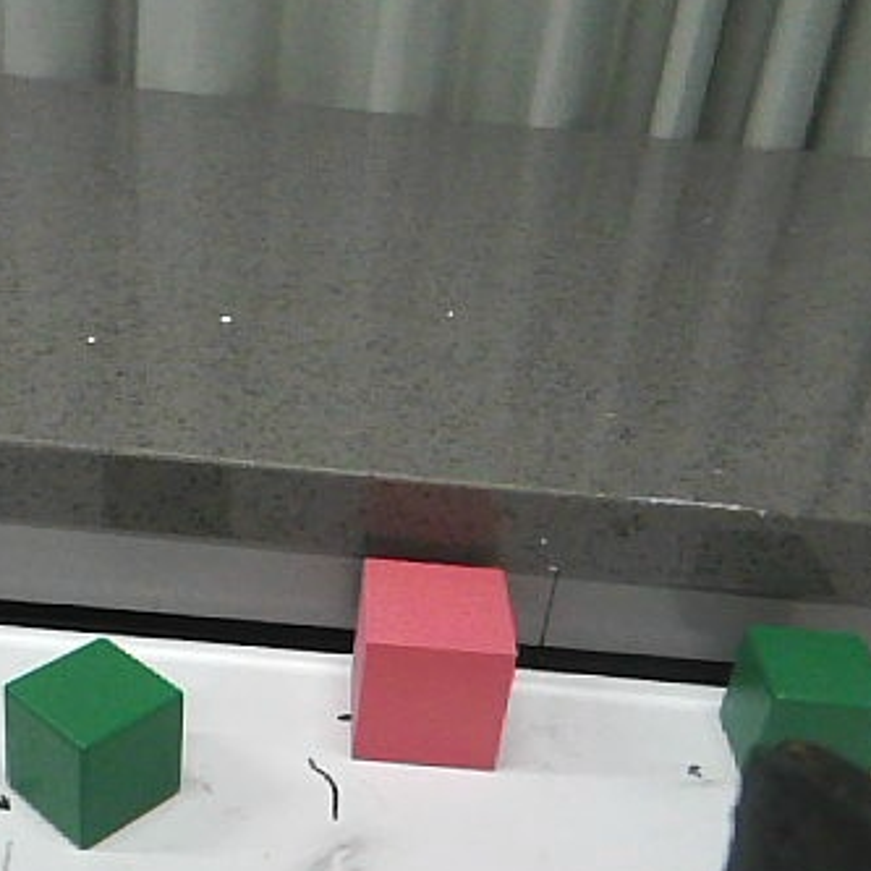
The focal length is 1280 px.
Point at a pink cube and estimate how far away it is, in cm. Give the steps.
Position in the image: (435, 626)
Edge pixels: (426, 761), (442, 566)
Span in pixels = √((442 - 426)² + (761 - 566)²) = 196 px
Real span ≈ 8.0 cm
Distance = focal length × real span / span in pixels = 1280 × 8.0 / 196 = 52.2 cm
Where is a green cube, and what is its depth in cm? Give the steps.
Position in the image: (90, 717)
Edge pixels: (15, 786), (173, 688)
Span in pixels = √((173 - 15)² + (786 - 688)²) = 186 px
Real span ≈ 7.1 cm
Distance = focal length × real span / span in pixels = 1280 × 7.1 / 186 = 48.9 cm
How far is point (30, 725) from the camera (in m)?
0.462
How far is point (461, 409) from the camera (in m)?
0.592
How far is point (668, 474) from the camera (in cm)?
55.4
